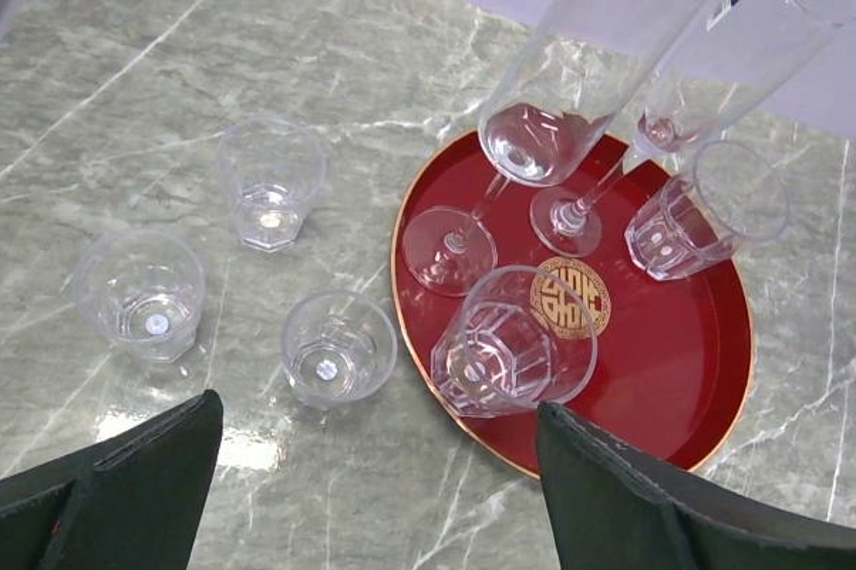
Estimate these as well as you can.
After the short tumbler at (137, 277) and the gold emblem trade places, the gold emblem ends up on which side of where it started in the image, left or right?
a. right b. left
b.
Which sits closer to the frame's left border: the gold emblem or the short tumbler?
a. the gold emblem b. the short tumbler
b.
